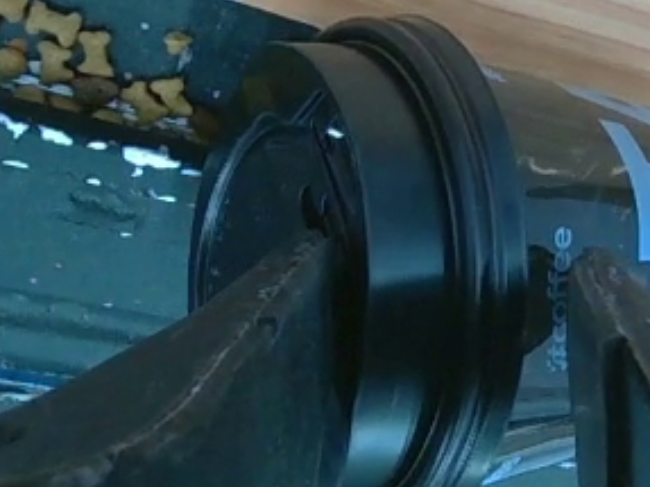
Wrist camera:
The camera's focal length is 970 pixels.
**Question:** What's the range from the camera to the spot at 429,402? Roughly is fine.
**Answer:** 14 cm

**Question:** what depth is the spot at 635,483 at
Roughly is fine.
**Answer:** 7 cm

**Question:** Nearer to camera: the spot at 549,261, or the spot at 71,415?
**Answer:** The spot at 71,415

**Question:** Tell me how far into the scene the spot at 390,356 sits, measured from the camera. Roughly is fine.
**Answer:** 14 cm

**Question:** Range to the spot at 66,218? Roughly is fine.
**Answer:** 21 cm

